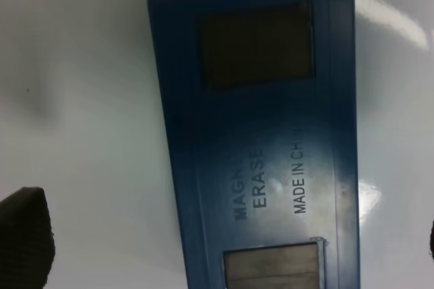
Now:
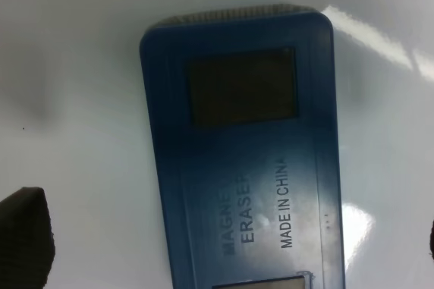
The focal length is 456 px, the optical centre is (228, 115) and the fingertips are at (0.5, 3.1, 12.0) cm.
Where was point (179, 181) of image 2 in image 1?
[189, 145]
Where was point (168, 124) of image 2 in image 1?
[179, 86]
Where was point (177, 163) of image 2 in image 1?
[188, 128]
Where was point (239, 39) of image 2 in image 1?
out of view
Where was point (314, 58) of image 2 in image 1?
[333, 13]
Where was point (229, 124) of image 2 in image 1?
[242, 84]
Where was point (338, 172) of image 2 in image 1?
[355, 137]
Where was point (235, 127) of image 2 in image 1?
[248, 88]
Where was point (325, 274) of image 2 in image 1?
[339, 240]
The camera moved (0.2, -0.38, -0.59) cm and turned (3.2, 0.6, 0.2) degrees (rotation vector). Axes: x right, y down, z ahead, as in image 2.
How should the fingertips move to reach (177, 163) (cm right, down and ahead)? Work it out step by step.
Same point in image 1: (188, 128)
Lens distortion: small
Corrected for the turn = (188, 128) rotated by (-3.2, -0.6, -0.2) degrees = (183, 154)
Parallax in y = 154 − 163 = -9 px, too small to triangulate
Estimated depth ≈ 12.8 cm
Right of the camera = (x − centre x) × depth ÷ focal length = (177 − 228) × 12.8 ÷ 456 = -1.4 cm
Down from the camera = (y − centre y) × depth ÷ focal length = (163 − 115) × 12.8 ÷ 456 = 1.3 cm
Offset = (right, down, depth) − fingertips = (-1.4, 1.3, 12.8) − (0.5, 3.1, 12.0) = (-1.9, -1.8, 0.8) cm
Between the fingers? maybe
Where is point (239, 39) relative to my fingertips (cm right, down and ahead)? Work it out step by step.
Same point in image 1: out of view, so can't triangulate
Estimated depth ≈ 12.1 cm
Right of the camera = (x − centre x) × depth ÷ focal length = (239 − 228) × 12.1 ÷ 456 = 0.3 cm
Down from the camera = (y − centre y) × depth ÷ focal length = (39 − 115) × 12.1 ÷ 456 = -2.0 cm
Offset = (right, down, depth) − fingertips = (0.3, -2.0, 12.1) − (0.5, 3.1, 12.0) = (-0.2, -5.1, 0.1) cm
Between the fingers? no
